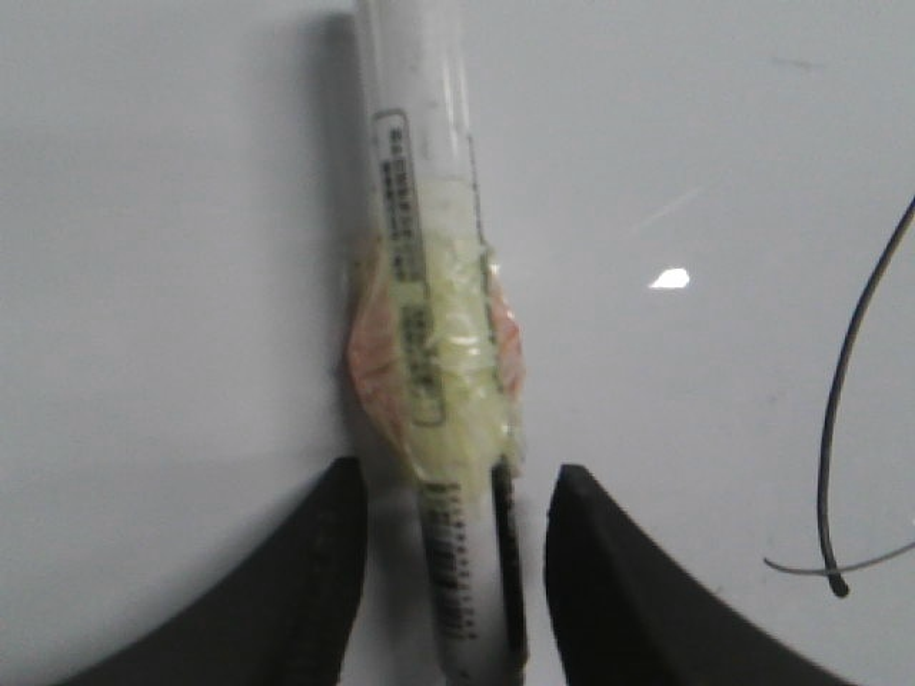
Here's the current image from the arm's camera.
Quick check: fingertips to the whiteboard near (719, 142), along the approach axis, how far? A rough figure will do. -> I'd say 4 centimetres.
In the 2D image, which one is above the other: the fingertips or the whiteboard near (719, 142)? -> The whiteboard near (719, 142) appears above the fingertips in the 2D image.
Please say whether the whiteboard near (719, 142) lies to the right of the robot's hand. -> Yes
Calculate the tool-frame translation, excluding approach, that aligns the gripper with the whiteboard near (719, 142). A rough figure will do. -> The gripper should go 5 centimetres to the right and 5 centimetres up.
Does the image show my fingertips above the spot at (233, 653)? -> Yes.
